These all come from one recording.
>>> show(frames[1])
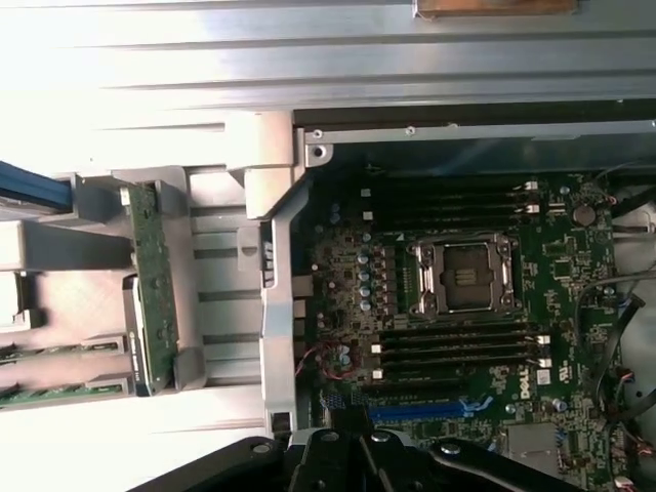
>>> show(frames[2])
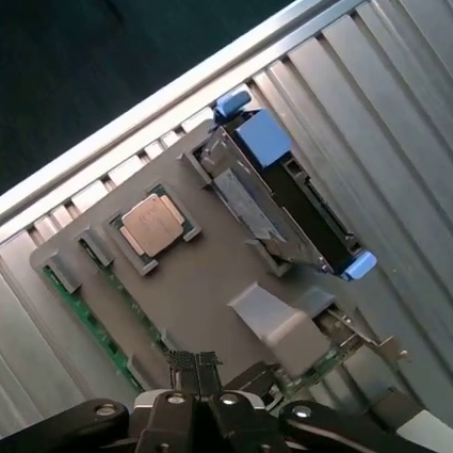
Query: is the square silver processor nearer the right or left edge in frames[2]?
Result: Left.
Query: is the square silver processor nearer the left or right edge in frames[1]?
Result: Right.
